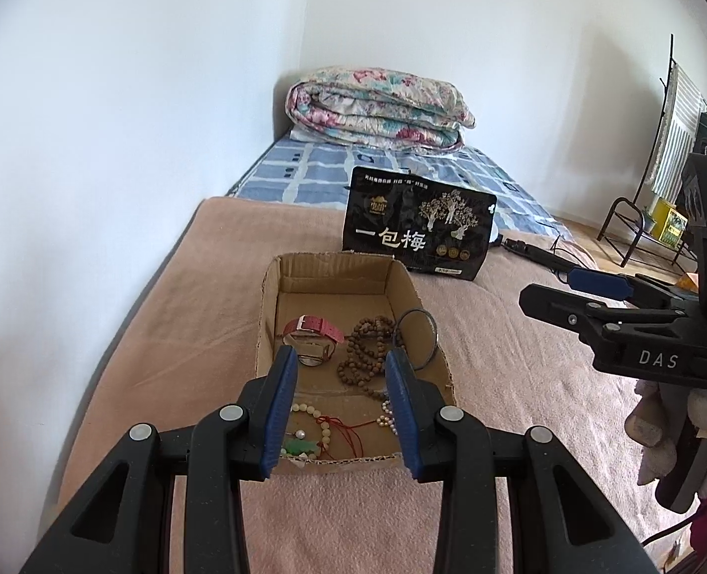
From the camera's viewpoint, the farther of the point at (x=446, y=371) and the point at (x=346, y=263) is the point at (x=346, y=263).
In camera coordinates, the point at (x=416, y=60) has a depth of 1.2 m.
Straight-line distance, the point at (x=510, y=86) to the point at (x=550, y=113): 0.3 m.
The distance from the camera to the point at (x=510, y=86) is 1.3 m.
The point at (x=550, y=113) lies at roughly 1.4 m from the camera.
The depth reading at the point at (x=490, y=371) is 0.4 m.
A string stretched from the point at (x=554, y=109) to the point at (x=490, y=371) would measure 1.9 m.
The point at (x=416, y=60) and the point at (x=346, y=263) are 1.5 m apart.
